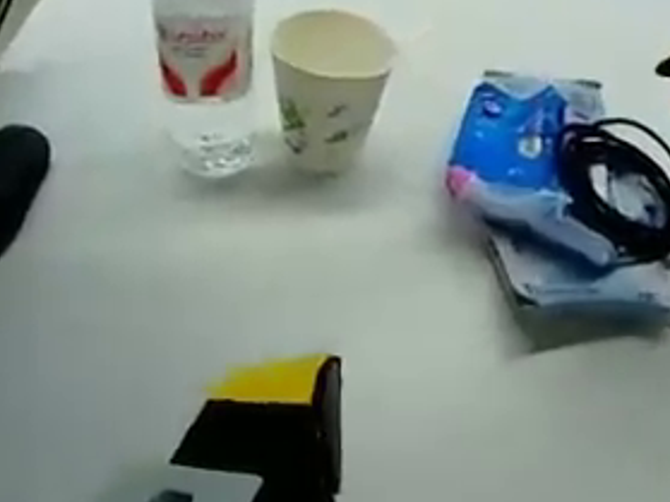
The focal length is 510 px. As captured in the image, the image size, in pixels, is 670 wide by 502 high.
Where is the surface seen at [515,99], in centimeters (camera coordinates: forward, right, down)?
(32.4, 12.3, -10.5)

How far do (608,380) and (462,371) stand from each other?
3.07 inches

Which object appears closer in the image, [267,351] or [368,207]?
[267,351]

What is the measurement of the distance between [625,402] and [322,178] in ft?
0.701

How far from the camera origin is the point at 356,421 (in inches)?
8.91

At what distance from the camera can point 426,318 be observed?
257 millimetres

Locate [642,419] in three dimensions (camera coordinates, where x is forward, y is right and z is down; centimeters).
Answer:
(21.8, 14.7, 9.5)

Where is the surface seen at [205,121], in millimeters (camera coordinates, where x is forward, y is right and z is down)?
(265, -73, -65)

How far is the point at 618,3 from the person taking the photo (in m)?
0.496

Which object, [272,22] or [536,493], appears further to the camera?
[272,22]

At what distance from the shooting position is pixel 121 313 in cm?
25.1

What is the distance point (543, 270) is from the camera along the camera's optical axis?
10.18 inches

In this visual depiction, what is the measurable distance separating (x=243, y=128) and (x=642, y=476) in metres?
0.279

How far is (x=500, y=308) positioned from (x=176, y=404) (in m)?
0.174

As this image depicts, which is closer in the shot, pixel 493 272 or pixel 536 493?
pixel 536 493

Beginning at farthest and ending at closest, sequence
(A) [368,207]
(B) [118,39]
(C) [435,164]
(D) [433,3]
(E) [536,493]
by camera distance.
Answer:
(D) [433,3] > (B) [118,39] > (C) [435,164] > (A) [368,207] > (E) [536,493]

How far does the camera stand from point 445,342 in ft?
0.818

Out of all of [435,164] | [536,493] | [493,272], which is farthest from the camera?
[435,164]

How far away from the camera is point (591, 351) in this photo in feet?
0.796

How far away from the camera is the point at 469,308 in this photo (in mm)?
260

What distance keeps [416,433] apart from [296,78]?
0.179 meters

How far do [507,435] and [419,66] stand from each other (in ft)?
0.939

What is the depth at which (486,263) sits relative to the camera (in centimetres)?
27.8
